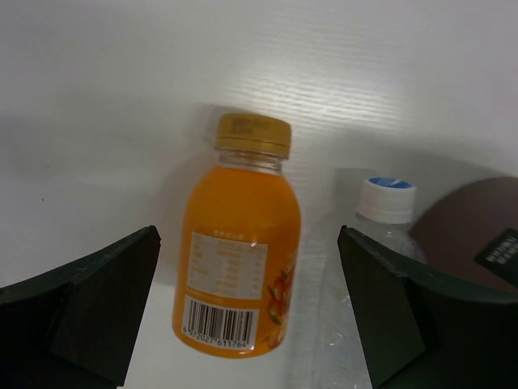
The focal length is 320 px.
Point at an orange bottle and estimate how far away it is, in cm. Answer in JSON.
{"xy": [241, 219], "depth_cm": 14.8}
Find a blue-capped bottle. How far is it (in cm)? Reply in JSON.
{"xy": [385, 207], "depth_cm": 17.8}
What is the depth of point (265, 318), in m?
0.153
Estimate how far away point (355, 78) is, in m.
0.194
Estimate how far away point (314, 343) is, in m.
0.257
